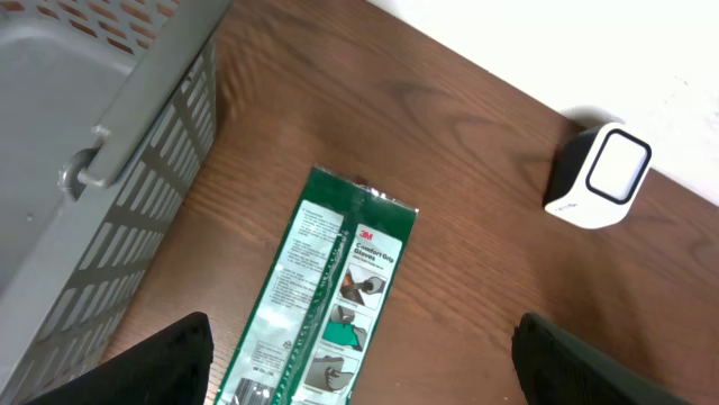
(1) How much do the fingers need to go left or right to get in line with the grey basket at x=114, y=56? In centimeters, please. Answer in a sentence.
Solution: Centering the tool tip on the grey basket at x=114, y=56 calls for a sideways translation of 25.3cm left.
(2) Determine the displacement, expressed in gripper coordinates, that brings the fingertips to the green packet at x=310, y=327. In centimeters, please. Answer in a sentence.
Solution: Measured from the fingertips in the gripper frame, the green packet at x=310, y=327 lies 5.5cm left, 22.4cm down and 22.5cm forward.
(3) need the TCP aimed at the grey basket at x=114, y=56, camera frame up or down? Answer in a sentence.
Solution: From the wrist cam's viewpoint, getting the tool on the grey basket at x=114, y=56 means going up.
